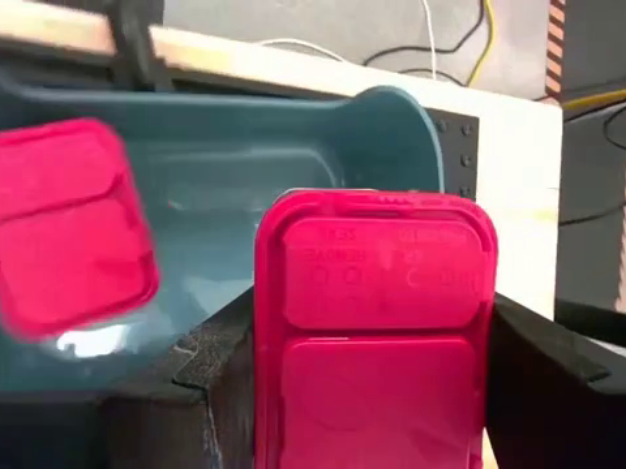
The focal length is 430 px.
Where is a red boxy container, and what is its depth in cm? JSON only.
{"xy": [41, 186], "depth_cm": 14.7}
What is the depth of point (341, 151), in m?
0.258
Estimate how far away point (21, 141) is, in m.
0.145
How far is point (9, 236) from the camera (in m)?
0.142
